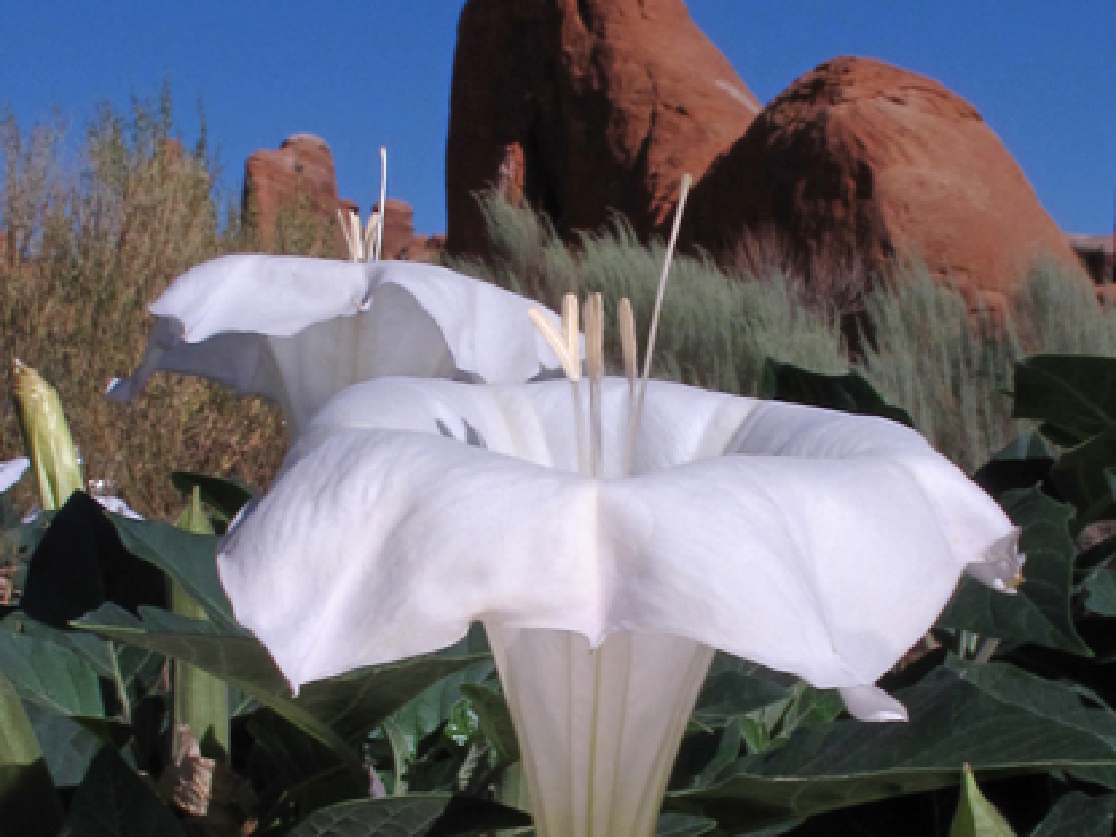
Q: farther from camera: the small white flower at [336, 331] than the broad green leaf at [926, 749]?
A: Yes
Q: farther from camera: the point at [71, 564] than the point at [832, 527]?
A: Yes
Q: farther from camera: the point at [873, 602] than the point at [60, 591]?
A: No
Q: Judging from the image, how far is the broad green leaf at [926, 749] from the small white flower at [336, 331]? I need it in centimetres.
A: 20.8 cm
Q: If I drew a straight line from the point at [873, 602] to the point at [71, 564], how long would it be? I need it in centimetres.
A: 33.8 cm
